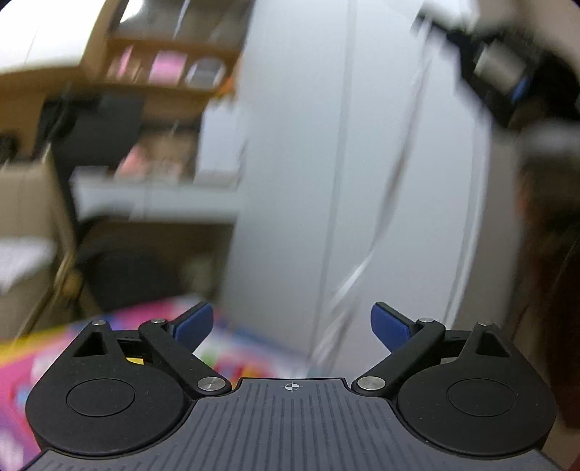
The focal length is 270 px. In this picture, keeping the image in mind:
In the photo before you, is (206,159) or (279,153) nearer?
(279,153)

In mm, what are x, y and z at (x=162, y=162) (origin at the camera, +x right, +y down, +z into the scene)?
(-859, -505, 1645)

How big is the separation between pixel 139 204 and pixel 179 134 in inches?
28.66

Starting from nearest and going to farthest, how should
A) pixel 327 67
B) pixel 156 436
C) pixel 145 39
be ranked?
pixel 156 436
pixel 327 67
pixel 145 39

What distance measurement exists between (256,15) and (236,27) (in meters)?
0.23

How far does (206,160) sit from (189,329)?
1454 mm

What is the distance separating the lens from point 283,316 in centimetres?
99.3

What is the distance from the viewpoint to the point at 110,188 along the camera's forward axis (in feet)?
3.52

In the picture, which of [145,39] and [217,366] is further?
[145,39]

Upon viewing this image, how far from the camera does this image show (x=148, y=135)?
1.55m

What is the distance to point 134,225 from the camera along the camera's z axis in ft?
4.84

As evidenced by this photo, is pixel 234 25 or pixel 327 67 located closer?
pixel 327 67

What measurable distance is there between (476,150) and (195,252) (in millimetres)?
1723

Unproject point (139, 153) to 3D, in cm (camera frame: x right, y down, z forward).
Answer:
(-86.7, -48.1, 134.2)

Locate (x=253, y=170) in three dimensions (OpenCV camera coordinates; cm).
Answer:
(-17.2, -31.6, 125.5)

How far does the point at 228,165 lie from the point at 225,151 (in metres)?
0.08

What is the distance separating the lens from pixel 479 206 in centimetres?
38.3

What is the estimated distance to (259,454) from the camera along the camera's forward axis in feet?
0.12

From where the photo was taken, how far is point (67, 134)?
27.92 inches

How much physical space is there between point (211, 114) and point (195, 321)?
1500 mm

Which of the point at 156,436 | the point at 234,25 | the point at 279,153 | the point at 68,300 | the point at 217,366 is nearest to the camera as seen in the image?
the point at 156,436

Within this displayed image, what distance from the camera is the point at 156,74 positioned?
1.35m

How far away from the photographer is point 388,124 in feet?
1.83
